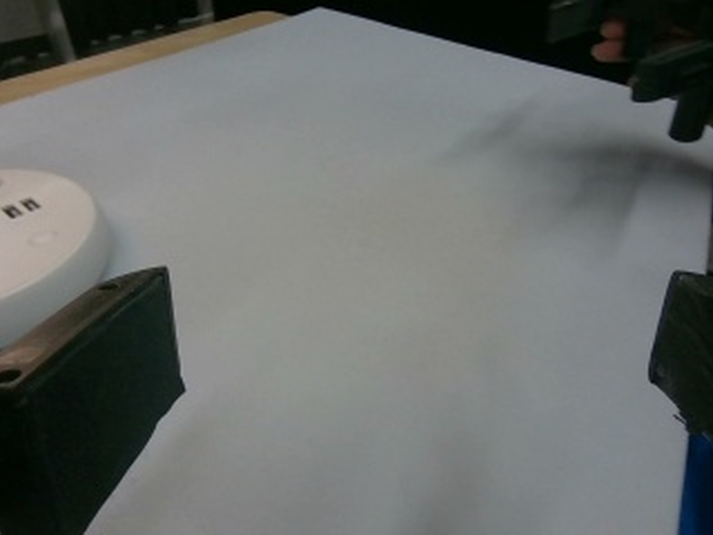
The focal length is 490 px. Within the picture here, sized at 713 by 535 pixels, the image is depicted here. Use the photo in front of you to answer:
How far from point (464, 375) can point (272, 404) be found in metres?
0.088

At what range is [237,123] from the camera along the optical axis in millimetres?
392

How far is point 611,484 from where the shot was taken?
0.190 m

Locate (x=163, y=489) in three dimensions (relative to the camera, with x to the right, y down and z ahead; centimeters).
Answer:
(-7.0, 8.1, 17.7)

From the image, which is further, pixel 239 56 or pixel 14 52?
pixel 14 52

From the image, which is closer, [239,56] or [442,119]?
[442,119]

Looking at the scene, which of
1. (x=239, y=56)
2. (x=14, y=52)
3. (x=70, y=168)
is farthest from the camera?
(x=14, y=52)

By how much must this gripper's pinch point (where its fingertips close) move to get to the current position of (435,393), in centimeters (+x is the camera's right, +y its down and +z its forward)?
(2.3, 4.9, 10.3)

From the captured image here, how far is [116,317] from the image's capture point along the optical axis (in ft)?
0.244

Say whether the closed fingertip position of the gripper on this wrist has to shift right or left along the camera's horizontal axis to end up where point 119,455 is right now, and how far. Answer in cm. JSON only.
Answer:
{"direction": "left", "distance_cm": 4.8}

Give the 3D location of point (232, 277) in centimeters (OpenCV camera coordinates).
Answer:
(-6.6, 0.5, 26.1)

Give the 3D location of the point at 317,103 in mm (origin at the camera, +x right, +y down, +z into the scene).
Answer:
(-35, -146, 433)

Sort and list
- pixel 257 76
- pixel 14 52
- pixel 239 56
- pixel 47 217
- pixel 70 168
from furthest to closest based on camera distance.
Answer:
pixel 14 52 → pixel 239 56 → pixel 257 76 → pixel 70 168 → pixel 47 217

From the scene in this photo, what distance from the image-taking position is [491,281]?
0.894ft

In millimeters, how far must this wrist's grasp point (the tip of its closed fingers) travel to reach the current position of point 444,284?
160

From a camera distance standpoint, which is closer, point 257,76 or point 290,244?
point 290,244

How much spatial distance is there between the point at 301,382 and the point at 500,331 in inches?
4.09

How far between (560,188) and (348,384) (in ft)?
0.768

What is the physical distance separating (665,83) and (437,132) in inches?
6.99

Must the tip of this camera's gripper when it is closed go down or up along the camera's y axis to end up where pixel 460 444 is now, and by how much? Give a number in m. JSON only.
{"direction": "down", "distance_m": 0.066}

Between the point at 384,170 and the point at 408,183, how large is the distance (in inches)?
0.92

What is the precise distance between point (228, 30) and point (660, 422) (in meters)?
0.616

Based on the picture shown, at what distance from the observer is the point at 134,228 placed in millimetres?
285

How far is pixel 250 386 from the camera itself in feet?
0.693

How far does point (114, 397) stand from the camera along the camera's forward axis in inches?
2.88

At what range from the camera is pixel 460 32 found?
793mm

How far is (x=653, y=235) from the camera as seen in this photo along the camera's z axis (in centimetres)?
31.6
